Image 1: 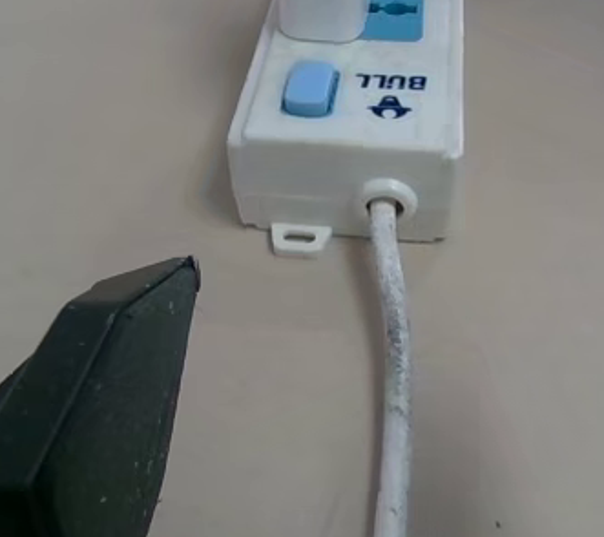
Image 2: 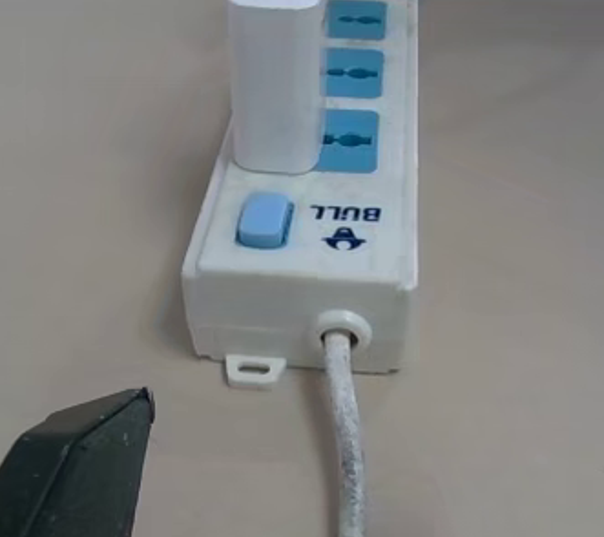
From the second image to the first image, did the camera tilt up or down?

down

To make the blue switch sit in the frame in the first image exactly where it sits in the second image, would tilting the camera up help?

yes

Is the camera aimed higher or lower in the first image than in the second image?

lower

